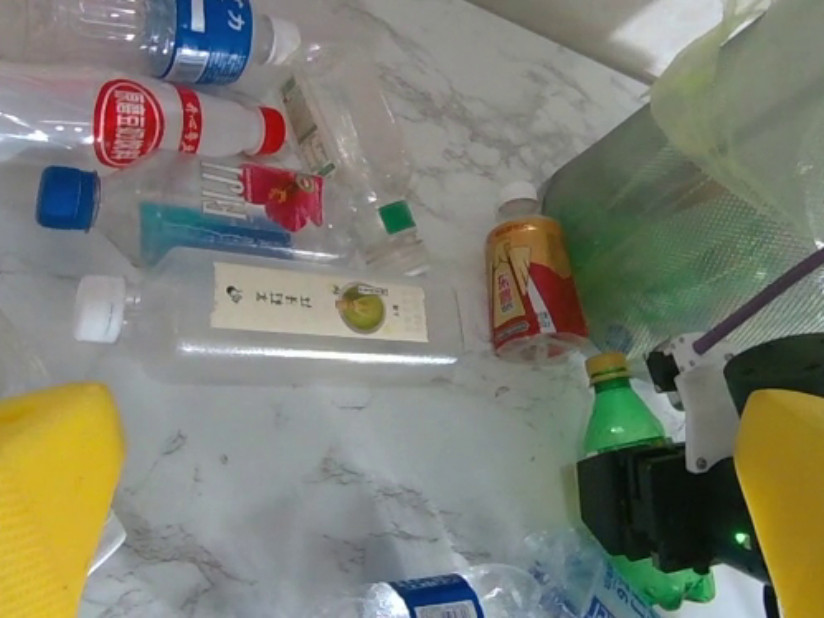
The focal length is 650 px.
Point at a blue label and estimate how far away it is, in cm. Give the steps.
Location: (213, 10)
Opposite edges: (175, 27), (251, 32)
Apparent span = sqrt((251 - 175)^2 + (32 - 27)^2) = 76 px
Physical span: about 4.4 cm
Distance from the camera = focal length * physical span / apparent span = 650 * 4.4 / 76 = 37.6 cm
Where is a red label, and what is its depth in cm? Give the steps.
Location: (129, 114)
Opposite edges: (129, 80), (129, 164)
Apparent span = 164 - 80 = 84 px
Physical span: about 4.3 cm
Distance from the camera = focal length * physical span / apparent span = 650 * 4.3 / 84 = 33.3 cm
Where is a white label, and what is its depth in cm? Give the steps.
Location: (256, 299)
Opposite edges: (318, 334), (323, 274)
Apparent span = sqrt((323 - 318)^2 + (334 - 274)^2) = 60 px
Physical span: about 3.2 cm
Distance from the camera = focal length * physical span / apparent span = 650 * 3.2 / 60 = 34.7 cm
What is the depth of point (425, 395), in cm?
41.8
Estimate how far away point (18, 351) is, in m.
0.300
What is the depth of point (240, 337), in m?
0.307
